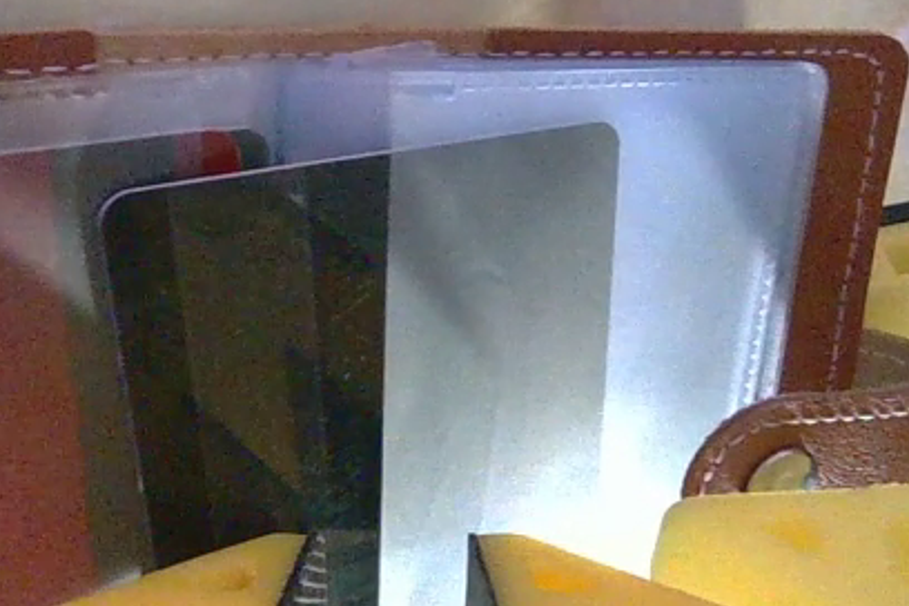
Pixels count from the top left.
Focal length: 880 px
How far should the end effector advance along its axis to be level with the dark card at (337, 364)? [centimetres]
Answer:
0.8 centimetres.
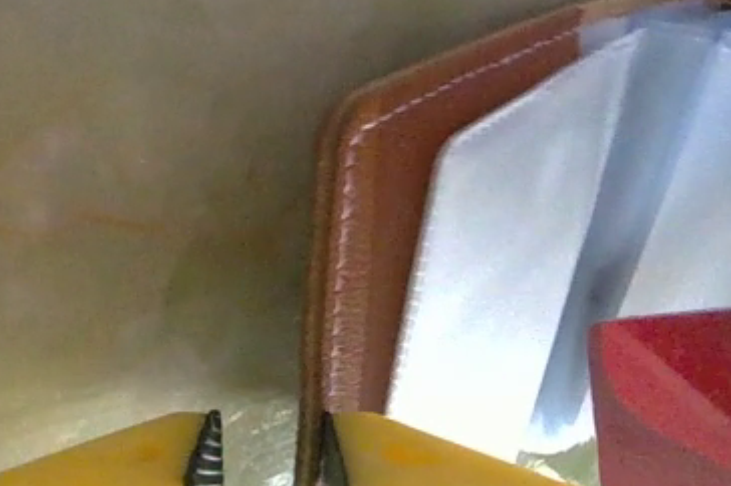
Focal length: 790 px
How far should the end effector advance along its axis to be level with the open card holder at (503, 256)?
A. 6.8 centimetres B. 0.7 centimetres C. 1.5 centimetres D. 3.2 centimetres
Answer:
D. 3.2 centimetres
